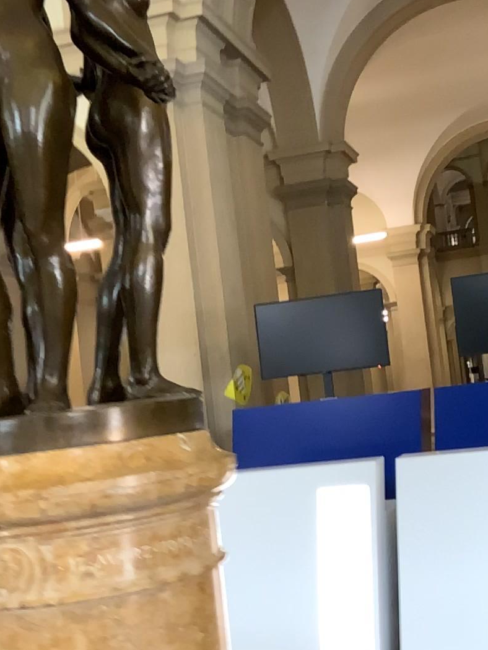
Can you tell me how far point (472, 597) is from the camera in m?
4.62

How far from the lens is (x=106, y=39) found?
165 centimetres

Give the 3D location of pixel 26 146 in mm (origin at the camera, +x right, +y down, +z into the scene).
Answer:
(-330, -272, 1540)

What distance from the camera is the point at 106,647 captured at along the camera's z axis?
1.49m

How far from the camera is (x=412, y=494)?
185 inches

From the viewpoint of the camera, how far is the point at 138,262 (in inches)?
68.6

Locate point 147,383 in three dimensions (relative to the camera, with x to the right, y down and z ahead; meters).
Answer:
(-0.16, 0.10, 1.71)

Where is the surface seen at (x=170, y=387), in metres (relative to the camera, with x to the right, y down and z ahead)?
(-0.12, 0.11, 1.70)

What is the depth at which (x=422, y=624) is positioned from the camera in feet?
15.4

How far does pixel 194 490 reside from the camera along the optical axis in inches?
62.6

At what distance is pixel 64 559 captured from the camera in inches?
59.0

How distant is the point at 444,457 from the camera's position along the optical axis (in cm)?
467
